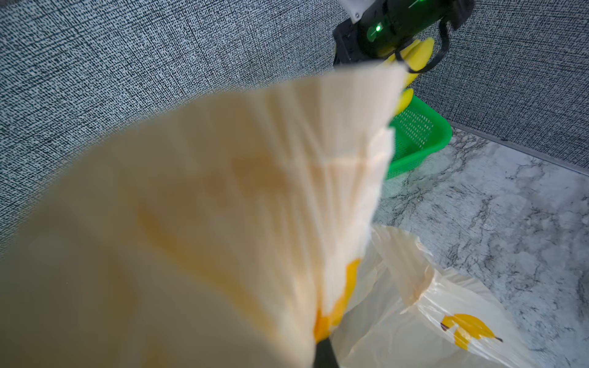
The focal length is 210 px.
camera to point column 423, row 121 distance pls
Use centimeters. 50.2 centimeters
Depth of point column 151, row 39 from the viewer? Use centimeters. 36.7 centimeters
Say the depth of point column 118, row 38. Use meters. 0.341 meters
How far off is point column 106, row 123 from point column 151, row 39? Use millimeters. 167 millimeters
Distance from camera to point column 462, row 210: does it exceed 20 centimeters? yes
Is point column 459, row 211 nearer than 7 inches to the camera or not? no
